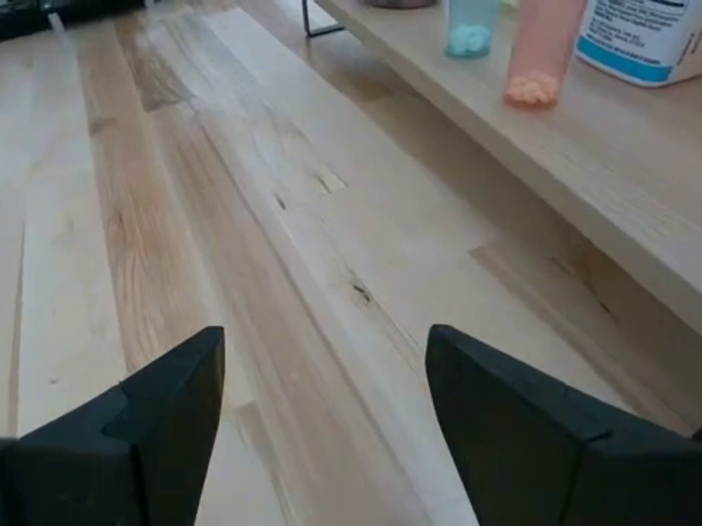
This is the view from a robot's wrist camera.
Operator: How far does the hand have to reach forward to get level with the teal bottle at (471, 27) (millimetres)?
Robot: 167 millimetres
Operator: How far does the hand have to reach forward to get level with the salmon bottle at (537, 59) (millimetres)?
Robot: 116 millimetres
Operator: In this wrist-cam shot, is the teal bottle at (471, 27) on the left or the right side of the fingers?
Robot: right
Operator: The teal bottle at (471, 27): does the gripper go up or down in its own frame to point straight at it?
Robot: up
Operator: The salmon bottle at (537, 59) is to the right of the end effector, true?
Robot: yes
